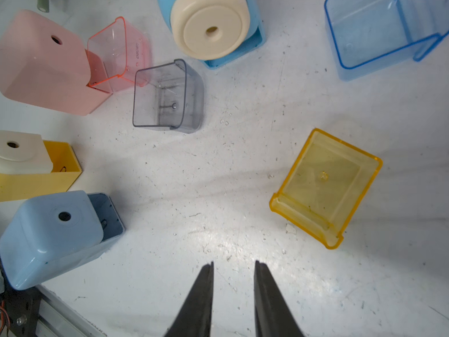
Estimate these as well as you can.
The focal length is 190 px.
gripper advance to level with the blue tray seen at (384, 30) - 10.3cm
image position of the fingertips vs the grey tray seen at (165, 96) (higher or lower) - Lower
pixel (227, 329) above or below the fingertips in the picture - Below
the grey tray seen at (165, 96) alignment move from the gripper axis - 7.3cm left, 5.6cm up
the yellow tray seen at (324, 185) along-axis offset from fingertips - 6.6cm
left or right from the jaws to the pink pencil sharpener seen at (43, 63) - Left
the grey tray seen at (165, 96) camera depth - 20.3cm
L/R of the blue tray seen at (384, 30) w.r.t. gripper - Right
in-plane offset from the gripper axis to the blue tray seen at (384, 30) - 10.7cm right, 10.6cm up
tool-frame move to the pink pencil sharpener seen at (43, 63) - 16.5cm left, 8.6cm up, 12.0cm forward
